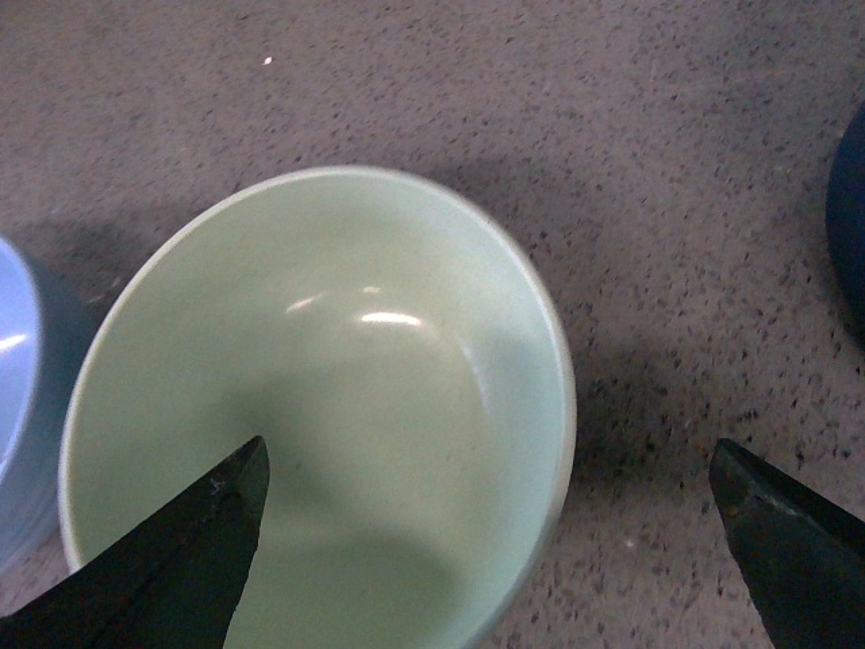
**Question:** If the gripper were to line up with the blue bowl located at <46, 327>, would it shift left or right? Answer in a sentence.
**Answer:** The lateral correction needed for the blue bowl located at <46, 327> is to the left.

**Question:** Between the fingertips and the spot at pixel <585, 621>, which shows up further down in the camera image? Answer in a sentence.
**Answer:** The spot at pixel <585, 621> is further down in the camera image.

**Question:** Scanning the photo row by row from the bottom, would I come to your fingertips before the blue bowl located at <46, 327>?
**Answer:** Yes.

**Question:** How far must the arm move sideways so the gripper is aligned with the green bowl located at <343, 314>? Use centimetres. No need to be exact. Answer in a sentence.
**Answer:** Seen from the wrist camera, the green bowl located at <343, 314> is offset from the fingertips by 4 centimetres left.

